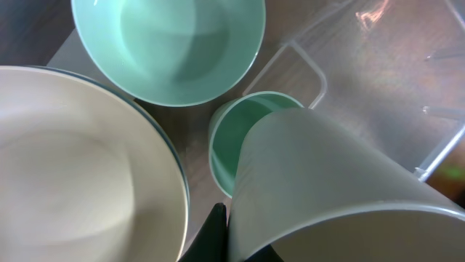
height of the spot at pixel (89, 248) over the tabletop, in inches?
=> approx. 1.2 inches
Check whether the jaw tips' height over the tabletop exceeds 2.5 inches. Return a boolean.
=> true
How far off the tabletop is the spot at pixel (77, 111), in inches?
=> approx. 1.3 inches
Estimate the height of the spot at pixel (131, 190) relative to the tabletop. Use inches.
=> approx. 0.9 inches
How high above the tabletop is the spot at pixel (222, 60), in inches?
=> approx. 1.2 inches
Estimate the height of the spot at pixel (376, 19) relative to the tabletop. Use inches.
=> approx. 0.0 inches
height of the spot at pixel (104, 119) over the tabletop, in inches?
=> approx. 1.3 inches
